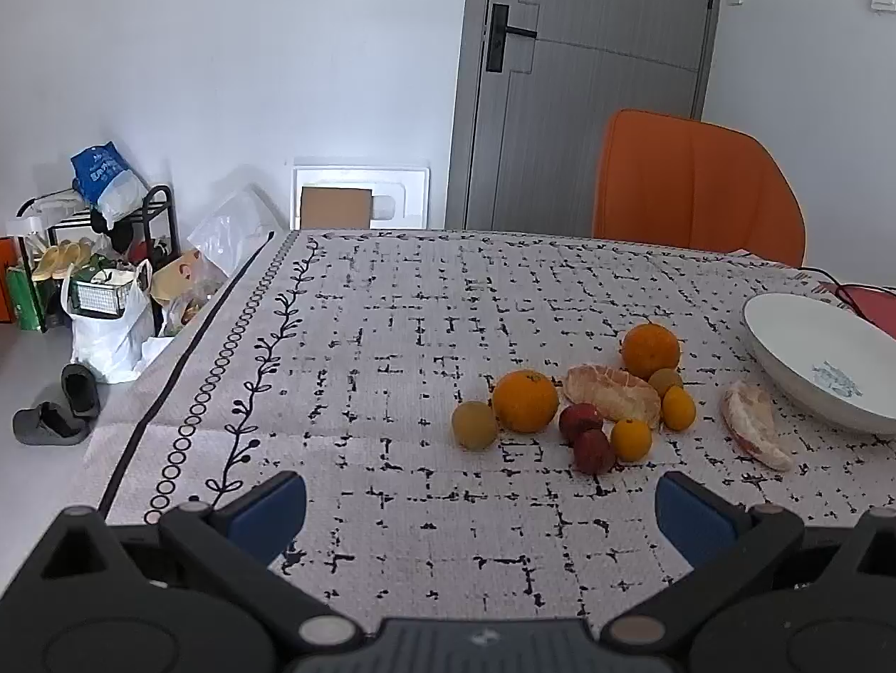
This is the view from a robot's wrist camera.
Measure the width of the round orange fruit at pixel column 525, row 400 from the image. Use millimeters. About 40 mm.
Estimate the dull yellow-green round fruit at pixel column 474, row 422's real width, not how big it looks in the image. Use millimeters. About 26 mm.
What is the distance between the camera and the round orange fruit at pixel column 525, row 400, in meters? About 0.307 m.
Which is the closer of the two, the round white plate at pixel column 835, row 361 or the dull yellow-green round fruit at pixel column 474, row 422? The dull yellow-green round fruit.
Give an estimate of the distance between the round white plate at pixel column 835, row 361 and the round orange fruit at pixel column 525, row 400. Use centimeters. About 33.8 cm.
